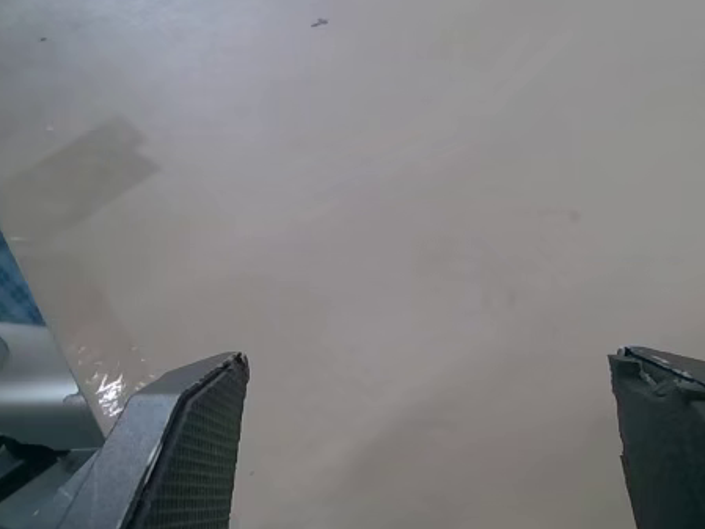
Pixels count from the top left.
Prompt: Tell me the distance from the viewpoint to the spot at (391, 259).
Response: Approximately 20.2 cm.

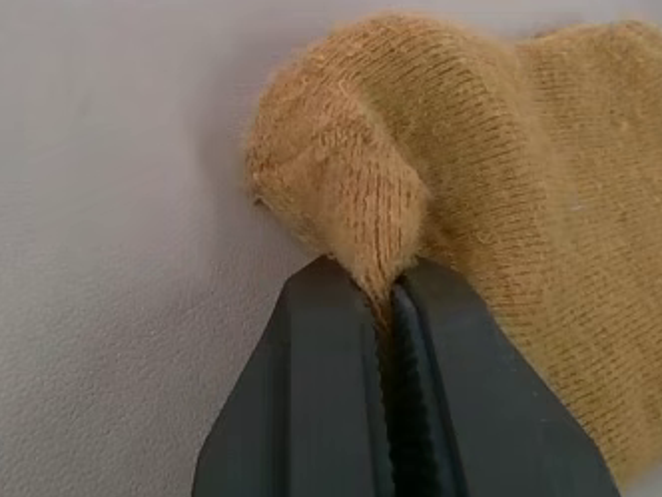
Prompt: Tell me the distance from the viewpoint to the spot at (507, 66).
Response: Approximately 12.5 cm.

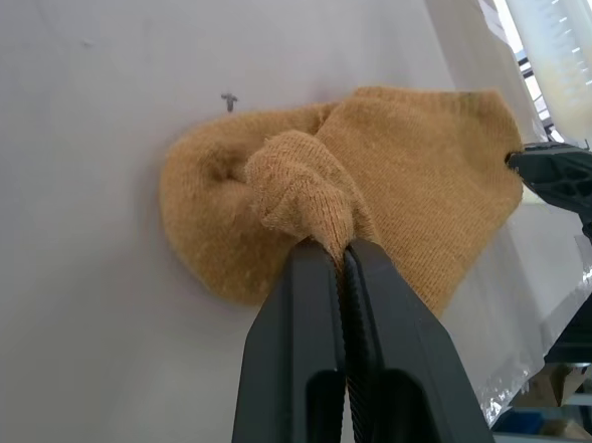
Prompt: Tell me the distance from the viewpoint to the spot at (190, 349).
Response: Approximately 10.9 cm.

